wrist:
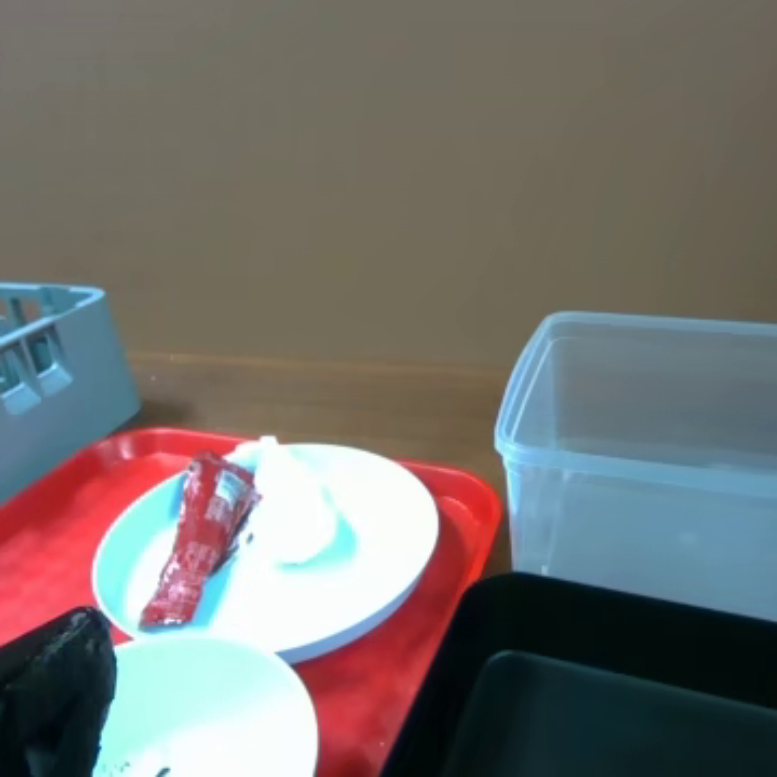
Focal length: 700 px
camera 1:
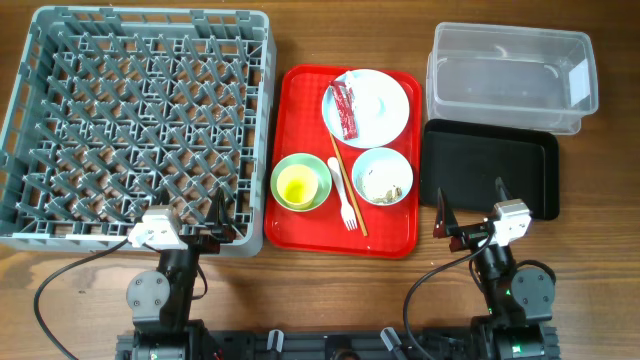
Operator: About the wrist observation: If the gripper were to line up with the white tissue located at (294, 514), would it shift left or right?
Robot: Going by the photo, left.
